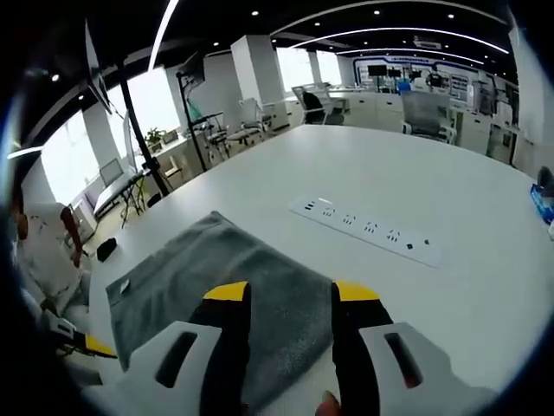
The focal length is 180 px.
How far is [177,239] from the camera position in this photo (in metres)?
0.353

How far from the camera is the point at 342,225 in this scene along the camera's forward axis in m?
0.299

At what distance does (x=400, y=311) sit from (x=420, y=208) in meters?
0.208

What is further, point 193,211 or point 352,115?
point 352,115

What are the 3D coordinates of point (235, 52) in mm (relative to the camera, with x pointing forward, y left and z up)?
(3266, 1242, 3688)

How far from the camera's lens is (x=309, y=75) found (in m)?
4.908

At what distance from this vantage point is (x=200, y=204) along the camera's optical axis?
46.1cm

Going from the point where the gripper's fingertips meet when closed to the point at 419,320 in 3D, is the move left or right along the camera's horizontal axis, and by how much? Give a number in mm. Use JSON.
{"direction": "right", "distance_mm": 144}

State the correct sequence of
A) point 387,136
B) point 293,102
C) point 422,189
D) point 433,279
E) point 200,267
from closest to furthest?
point 433,279, point 200,267, point 422,189, point 387,136, point 293,102

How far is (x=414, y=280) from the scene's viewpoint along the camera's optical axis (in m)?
0.183

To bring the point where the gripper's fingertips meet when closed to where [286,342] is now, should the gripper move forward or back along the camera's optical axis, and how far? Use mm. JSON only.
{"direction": "forward", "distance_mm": 32}

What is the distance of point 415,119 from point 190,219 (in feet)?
6.954

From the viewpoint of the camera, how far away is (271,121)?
3.716 meters

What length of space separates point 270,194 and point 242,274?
8.49 inches

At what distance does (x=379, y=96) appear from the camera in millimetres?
1871

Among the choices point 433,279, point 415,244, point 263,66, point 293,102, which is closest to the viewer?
point 433,279

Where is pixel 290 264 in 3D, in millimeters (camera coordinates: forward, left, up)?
(255, -6, -89)

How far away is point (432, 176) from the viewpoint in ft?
1.158

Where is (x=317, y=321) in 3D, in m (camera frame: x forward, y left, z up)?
(0.175, -0.035, -0.135)

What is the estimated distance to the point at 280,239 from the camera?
0.303m

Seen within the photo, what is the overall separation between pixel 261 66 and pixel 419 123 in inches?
142.94

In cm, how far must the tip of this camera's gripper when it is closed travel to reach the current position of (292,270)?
12.3

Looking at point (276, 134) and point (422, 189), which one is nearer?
point (422, 189)

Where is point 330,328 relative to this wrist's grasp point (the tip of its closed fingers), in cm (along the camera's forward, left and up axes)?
(3.8, -3.7, -8.4)

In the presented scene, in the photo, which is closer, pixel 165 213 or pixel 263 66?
pixel 165 213

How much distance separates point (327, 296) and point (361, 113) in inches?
101.71

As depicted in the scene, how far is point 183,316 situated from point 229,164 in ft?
1.850
